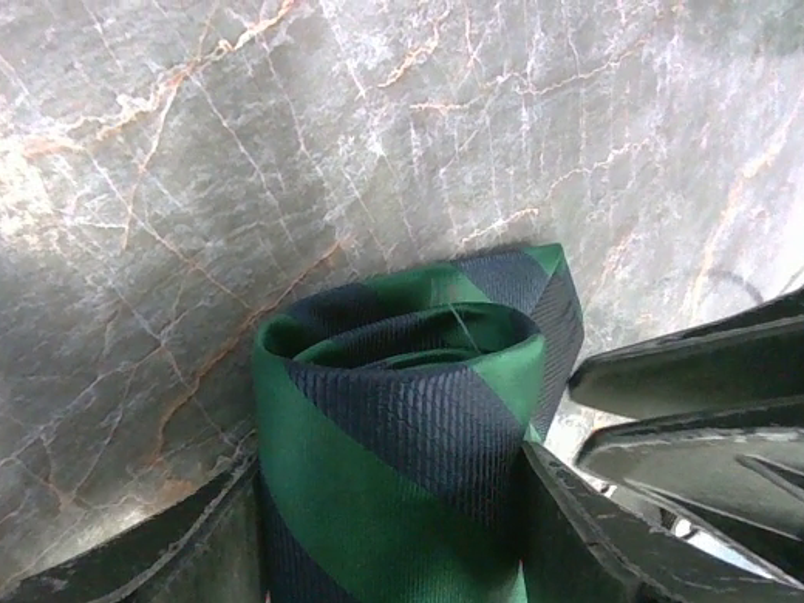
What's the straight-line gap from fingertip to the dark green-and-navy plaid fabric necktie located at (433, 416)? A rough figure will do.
It measures 0.04 m.

